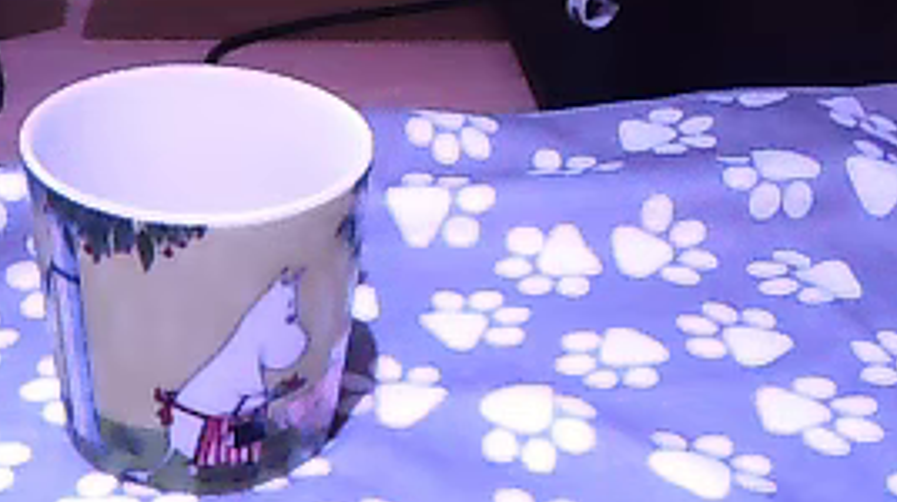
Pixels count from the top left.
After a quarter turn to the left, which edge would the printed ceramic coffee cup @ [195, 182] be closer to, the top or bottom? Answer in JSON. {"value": "bottom"}
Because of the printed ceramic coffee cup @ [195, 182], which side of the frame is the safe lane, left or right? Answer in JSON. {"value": "right"}
